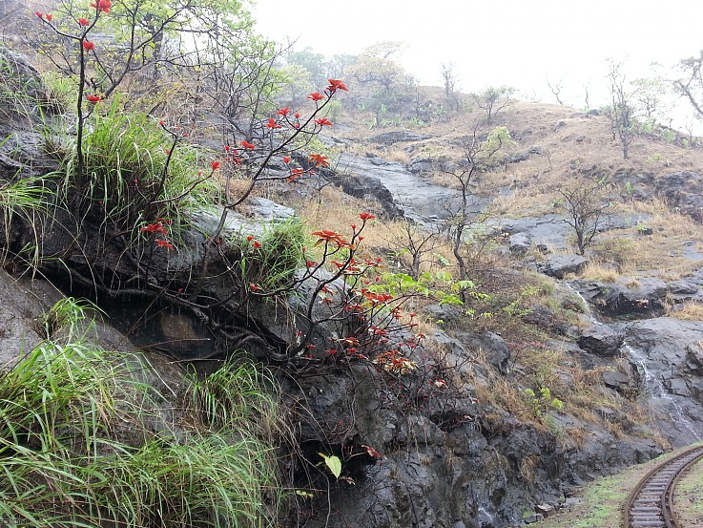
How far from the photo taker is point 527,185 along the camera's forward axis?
2878 cm

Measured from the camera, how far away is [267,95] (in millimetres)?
10454

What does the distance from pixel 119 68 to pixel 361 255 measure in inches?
240

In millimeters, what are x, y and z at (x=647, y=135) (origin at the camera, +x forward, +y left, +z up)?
(32413, -22290, 9705)

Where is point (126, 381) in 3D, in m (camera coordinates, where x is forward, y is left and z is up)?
(2.31, 1.23, -0.64)

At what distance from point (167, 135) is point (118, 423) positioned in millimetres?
2420

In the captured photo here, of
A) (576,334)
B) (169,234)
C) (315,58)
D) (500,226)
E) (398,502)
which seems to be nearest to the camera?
(169,234)

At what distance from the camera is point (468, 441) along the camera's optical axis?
629 centimetres

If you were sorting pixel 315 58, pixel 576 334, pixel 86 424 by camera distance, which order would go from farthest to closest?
pixel 315 58
pixel 576 334
pixel 86 424

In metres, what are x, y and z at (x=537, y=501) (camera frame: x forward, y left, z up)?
(7.33, -3.20, -4.09)

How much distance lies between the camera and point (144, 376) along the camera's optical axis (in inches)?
103

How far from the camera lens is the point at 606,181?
26.9m

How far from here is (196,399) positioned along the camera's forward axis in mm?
2935

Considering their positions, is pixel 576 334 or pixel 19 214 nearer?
pixel 19 214

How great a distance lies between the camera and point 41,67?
21.6 ft

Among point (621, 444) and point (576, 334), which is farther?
point (576, 334)

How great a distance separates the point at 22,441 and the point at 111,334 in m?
1.15

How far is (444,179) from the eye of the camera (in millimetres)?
28706

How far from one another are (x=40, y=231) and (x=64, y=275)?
33cm

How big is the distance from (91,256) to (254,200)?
2.97 meters

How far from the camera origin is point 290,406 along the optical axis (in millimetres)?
3647

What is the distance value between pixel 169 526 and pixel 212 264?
199 cm
